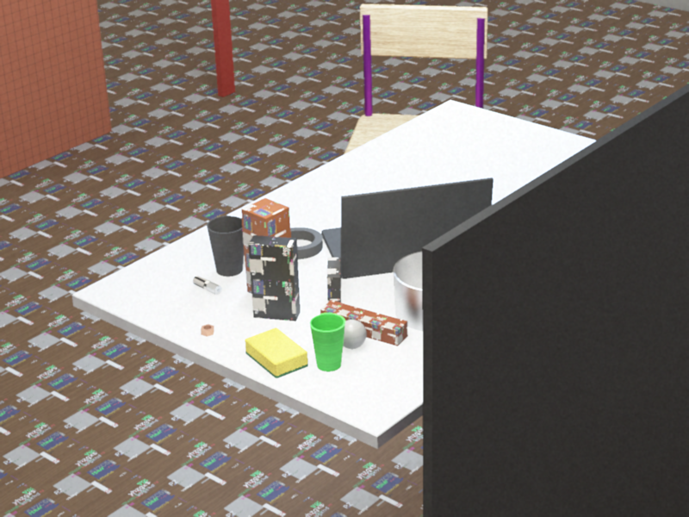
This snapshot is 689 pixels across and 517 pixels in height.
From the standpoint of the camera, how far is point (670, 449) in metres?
3.236

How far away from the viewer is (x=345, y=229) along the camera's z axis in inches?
114.62

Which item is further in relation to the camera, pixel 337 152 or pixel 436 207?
pixel 337 152

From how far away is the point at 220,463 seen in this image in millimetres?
3910

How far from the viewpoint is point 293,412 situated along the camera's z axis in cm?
411.7

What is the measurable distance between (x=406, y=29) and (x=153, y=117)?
1.746 meters

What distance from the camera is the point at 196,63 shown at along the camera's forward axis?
21.899 ft

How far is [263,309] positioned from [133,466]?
124.0 centimetres

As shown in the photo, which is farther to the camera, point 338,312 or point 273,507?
point 273,507

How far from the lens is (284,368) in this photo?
2.657 meters

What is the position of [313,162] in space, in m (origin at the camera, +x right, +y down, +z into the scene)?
(-0.122, -0.383, 5.649)

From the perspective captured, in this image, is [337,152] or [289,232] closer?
[289,232]

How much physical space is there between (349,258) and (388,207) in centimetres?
14.4

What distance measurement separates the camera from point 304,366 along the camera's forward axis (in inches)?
105.70

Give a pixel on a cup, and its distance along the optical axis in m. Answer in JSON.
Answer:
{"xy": [226, 245], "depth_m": 2.964}

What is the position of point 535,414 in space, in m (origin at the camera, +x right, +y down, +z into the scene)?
(0.357, 0.293, 2.654)

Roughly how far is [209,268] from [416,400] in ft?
2.197

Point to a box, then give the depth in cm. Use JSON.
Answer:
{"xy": [275, 277], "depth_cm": 280.0}

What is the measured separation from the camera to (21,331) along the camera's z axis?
179.66 inches
